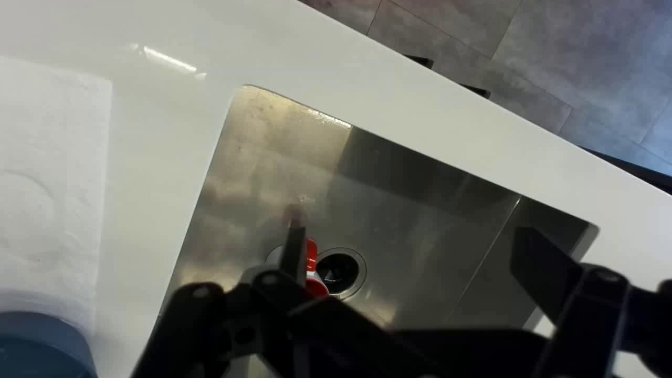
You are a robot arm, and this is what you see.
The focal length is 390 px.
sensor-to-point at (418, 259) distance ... 73 cm.
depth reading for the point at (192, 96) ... 36 cm.
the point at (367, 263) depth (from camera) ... 70 cm.
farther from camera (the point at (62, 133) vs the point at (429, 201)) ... The point at (429, 201).
